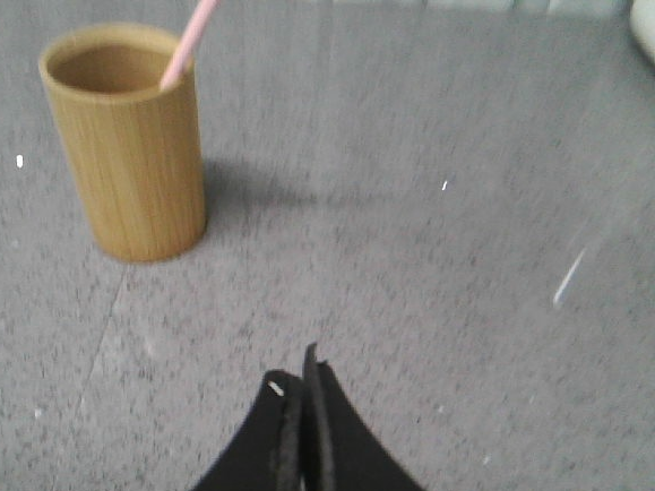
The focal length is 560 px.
Question: depth from camera for the bamboo holder
Answer: 0.30 m

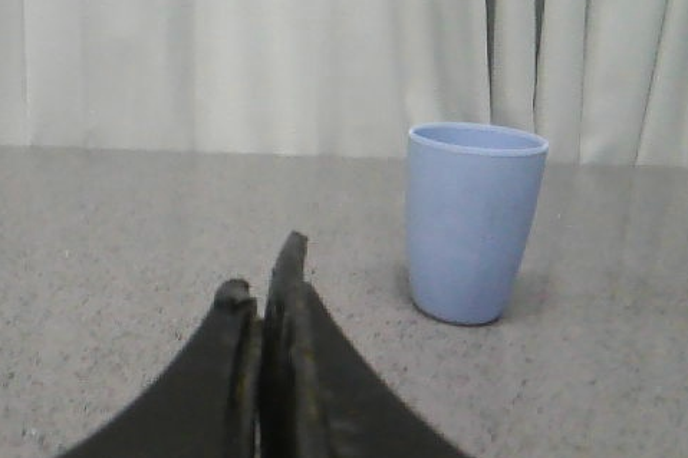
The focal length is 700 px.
Question: depth from camera for the blue cup
Answer: 0.38 m

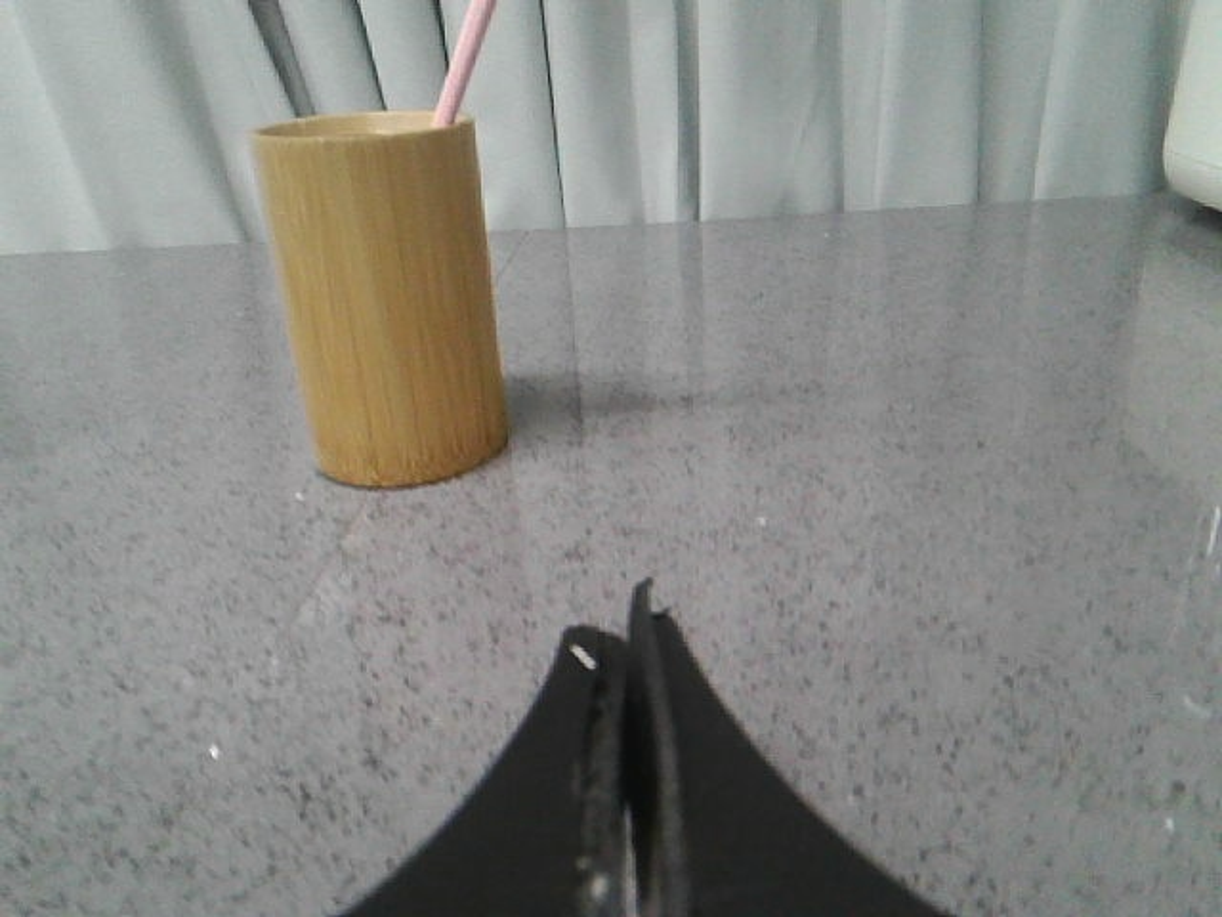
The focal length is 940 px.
Question: depth from camera for the bamboo holder
Answer: 0.32 m

